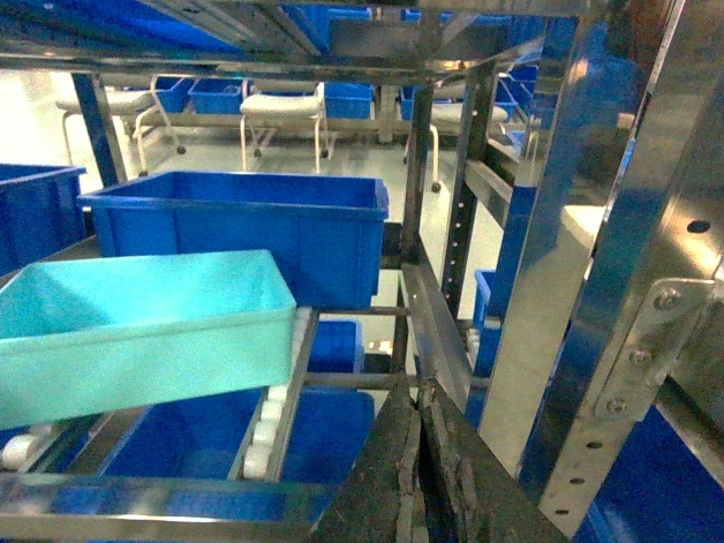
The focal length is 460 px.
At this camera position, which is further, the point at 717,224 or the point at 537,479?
the point at 537,479

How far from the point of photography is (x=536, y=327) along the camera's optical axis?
10.48 inches

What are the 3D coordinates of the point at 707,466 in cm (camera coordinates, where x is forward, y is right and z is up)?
(28.7, 22.1, -12.5)

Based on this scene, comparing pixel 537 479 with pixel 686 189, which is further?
pixel 537 479

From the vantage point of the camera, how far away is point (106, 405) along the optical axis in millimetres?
497

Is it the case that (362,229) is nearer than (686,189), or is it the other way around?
(686,189)

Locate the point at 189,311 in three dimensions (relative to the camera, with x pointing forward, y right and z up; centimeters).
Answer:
(71.4, -26.5, -6.2)

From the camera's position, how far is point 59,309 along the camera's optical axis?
0.666 metres

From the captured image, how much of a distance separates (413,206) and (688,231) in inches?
29.79

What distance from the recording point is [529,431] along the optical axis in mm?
310

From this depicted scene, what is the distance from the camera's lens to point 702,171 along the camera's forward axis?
0.244m

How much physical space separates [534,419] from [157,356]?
38.1cm

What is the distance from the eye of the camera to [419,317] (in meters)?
0.763

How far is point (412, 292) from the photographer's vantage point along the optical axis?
2.834 ft

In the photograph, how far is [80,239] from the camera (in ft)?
3.585

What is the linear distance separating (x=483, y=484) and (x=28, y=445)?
0.549 m

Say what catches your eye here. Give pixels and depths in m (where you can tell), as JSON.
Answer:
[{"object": "steel post", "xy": [573, 283], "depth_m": 0.250}, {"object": "light turquoise blue bin", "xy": [134, 327]}]

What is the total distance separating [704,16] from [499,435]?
263 millimetres
